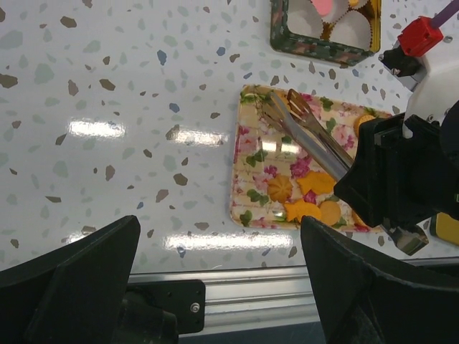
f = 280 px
<question>Which edge of the orange cookie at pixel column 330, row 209, left or right as the camera sees it, should a person grab to hold it at the end nearest the gripper?</question>
<answer>left</answer>
<question>A card covers exactly one half of the image, right or left. Which half must it be if the orange cookie is showing?</question>
<answer>left</answer>
